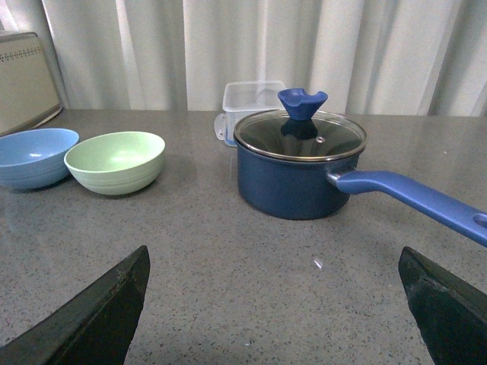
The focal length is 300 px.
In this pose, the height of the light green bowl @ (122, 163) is 56 mm.
